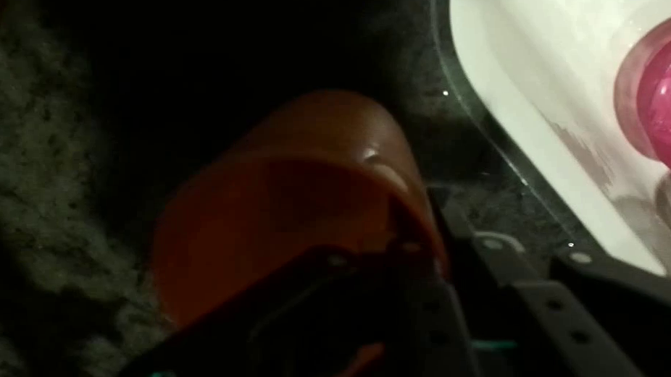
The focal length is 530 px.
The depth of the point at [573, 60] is 399 mm.
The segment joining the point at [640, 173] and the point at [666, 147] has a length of 28 mm.
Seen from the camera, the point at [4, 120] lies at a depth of 233 mm.
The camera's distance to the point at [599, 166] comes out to 429 mm.
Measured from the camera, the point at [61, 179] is 245 mm away.
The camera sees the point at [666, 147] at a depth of 410 mm.
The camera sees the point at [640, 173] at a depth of 427 mm.
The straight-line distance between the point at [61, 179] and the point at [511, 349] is 219 mm.
